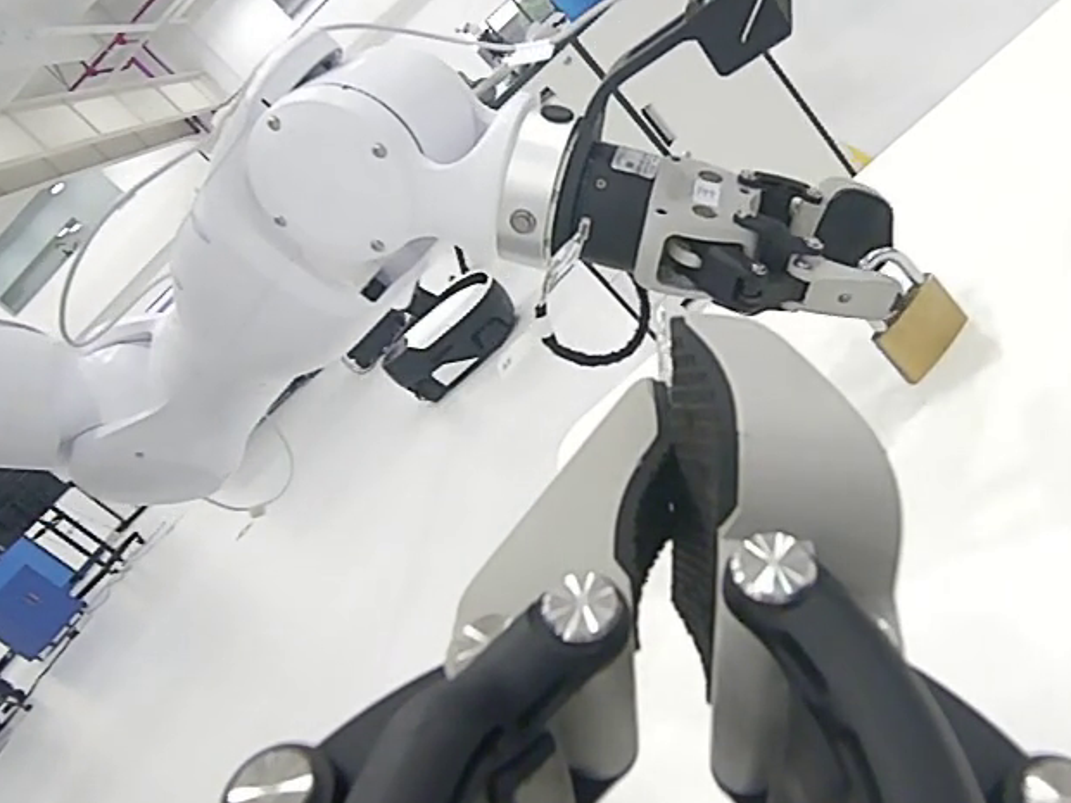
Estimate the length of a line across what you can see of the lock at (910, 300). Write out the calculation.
Actual span ≈ 4.3 cm
Edges: (874, 337), (934, 277)
Span in pixels = √((934 − 874)² + (337 − 277)²) = 85 px
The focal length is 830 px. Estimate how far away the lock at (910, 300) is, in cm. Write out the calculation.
Distance from the camera = focal length × actual span ÷ span in pixels = 830 × 4.3 ÷ 85 = 42.0 cm
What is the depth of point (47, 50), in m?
5.395
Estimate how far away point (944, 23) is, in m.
2.950
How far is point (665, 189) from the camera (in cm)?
37.0
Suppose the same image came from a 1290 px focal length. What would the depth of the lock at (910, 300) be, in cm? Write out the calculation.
Distance from the camera = focal length × actual span ÷ span in pixels = 1290 × 4.3 ÷ 85 = 65.3 cm
